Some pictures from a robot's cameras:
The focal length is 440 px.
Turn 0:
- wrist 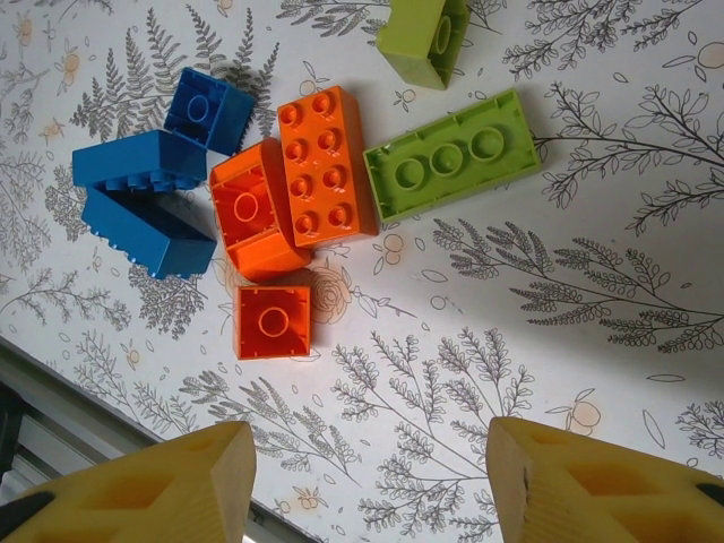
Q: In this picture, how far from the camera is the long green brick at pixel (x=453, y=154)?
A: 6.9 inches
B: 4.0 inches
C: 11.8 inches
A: A
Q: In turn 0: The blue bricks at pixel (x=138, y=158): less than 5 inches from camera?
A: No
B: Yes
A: A
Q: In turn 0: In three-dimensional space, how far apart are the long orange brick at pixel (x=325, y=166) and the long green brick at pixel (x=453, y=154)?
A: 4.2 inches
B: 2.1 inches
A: B
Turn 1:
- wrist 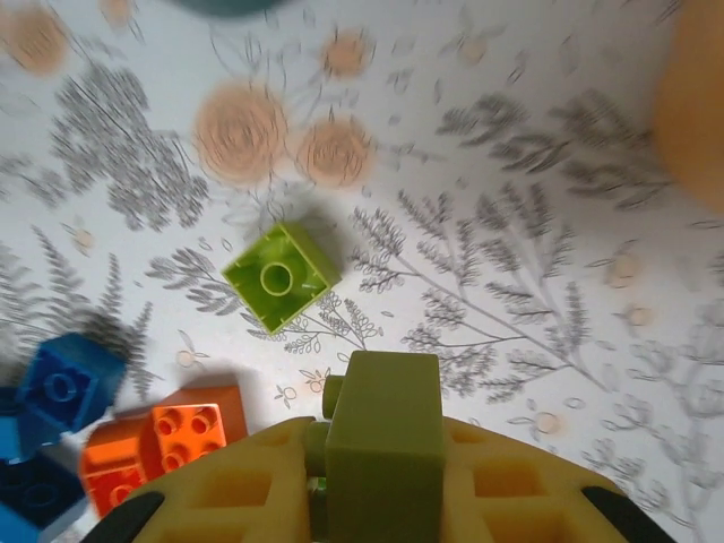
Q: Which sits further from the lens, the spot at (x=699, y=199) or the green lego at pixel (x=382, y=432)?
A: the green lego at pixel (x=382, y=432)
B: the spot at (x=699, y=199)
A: B
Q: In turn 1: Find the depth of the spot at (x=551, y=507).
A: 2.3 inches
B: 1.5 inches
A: A
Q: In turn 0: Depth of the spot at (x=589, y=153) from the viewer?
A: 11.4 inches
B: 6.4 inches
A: B
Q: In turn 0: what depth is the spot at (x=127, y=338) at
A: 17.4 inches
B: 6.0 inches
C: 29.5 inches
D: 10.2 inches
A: D
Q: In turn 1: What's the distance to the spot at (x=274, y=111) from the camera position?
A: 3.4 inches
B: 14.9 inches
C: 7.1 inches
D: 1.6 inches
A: C
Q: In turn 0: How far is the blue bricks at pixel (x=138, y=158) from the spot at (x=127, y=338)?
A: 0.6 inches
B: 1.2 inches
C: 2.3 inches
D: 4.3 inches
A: D
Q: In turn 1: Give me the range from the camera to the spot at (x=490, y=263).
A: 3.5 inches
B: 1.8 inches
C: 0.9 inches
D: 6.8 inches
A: D
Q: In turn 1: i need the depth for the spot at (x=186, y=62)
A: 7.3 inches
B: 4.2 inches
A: A
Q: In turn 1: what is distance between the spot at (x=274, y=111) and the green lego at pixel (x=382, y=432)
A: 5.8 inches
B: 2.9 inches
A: A
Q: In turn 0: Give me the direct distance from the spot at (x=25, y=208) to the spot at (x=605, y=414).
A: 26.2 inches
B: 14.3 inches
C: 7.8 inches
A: B
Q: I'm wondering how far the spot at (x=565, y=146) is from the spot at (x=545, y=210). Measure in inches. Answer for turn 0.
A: 1.0 inches
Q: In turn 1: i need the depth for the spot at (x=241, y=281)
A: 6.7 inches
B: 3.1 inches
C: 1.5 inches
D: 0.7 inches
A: A
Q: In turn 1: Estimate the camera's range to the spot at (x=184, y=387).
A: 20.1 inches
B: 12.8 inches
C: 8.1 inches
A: C
